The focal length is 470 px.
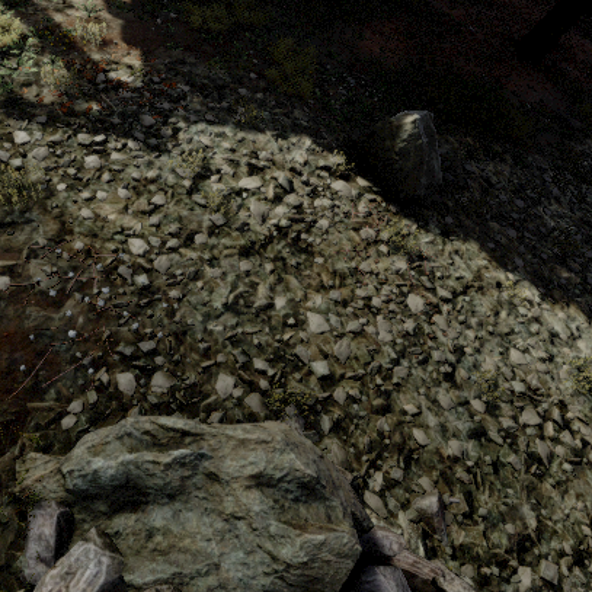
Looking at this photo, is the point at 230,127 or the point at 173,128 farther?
the point at 230,127

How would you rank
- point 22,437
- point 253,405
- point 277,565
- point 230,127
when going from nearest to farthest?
point 277,565, point 22,437, point 253,405, point 230,127

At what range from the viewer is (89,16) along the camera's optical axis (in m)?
5.62

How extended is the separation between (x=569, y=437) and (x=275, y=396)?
10.1ft

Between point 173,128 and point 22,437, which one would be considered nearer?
point 22,437

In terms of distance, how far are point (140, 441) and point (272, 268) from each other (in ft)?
7.54

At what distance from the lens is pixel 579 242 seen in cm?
686

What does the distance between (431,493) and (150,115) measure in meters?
4.77

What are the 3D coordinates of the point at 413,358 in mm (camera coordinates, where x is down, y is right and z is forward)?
(603, 1110, 4748)

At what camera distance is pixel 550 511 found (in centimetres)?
445

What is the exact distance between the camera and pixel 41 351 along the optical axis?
3.44 meters

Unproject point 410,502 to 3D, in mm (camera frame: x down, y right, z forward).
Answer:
(1666, 895, 3968)

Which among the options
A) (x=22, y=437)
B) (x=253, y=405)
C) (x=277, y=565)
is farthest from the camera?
(x=253, y=405)

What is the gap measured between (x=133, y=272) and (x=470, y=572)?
3.66 metres

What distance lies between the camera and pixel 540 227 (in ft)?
21.8

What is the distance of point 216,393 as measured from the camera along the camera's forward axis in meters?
3.78

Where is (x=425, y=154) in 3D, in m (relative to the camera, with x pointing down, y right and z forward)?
(-1.61, 1.43, 5.48)

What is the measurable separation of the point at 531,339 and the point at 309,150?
3.32 metres

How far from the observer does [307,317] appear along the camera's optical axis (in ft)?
14.8

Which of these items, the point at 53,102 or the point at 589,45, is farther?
the point at 589,45

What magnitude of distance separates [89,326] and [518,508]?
3.98 metres

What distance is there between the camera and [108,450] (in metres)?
2.82

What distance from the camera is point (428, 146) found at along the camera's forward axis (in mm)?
5757
